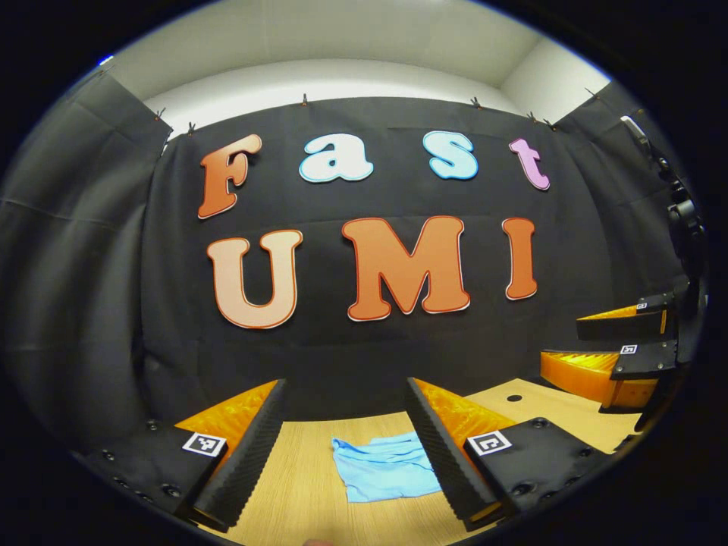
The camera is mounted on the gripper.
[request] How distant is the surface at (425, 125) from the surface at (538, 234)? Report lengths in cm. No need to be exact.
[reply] 65 centimetres.
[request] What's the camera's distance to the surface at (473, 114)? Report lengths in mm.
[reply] 789 millimetres.
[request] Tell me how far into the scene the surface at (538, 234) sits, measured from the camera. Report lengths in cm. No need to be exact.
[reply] 77 centimetres.
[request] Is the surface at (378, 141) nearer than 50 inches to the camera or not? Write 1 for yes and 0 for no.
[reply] 1
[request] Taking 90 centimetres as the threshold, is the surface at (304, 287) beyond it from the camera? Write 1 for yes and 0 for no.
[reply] 0
